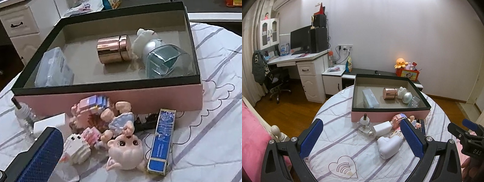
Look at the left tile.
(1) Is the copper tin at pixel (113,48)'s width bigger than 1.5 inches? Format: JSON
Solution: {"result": true}
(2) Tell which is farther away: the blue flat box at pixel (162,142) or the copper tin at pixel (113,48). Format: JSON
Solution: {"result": "copper tin"}
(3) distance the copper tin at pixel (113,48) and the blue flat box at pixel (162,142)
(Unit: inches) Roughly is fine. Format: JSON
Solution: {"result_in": 7}
